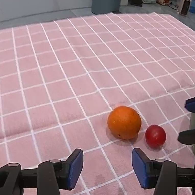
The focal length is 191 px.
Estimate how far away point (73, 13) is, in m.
1.472
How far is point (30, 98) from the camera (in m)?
0.279
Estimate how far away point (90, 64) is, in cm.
35.0
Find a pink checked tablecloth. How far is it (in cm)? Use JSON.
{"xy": [45, 80], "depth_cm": 30.9}
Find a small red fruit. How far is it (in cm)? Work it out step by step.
Position in the image: (155, 136)
Edges: (148, 146), (161, 127)
Size in pixels = sqrt((161 - 148)^2 + (146 - 127)^2) = 23 px
Real size: about 3.0 cm
Depth = focal length * real size / size in pixels = 191 * 3.0 / 23 = 24.9 cm
